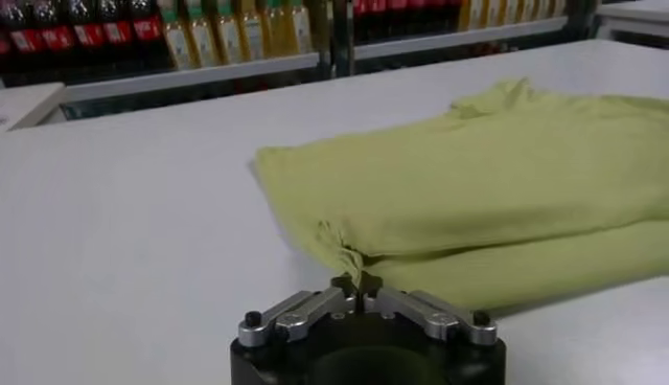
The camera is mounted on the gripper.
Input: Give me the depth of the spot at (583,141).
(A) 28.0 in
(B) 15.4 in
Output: B
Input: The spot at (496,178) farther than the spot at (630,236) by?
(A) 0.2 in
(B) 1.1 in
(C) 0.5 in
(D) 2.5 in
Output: D
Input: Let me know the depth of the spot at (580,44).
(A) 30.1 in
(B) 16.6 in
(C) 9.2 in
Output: A
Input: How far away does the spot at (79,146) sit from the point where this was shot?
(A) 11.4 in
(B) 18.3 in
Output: B
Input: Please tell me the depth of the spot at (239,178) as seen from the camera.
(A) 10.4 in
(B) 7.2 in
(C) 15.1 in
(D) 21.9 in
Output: C
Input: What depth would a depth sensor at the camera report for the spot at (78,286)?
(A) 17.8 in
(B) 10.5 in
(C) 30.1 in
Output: B
